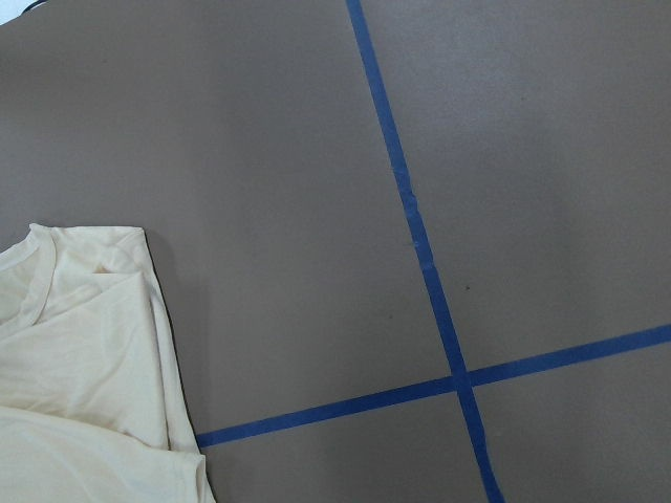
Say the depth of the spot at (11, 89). 0.437 metres
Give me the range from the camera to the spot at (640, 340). 0.292 metres
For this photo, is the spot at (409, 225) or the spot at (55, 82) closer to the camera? the spot at (409, 225)
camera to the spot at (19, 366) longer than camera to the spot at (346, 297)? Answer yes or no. yes
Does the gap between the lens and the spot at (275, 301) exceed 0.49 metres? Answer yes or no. no
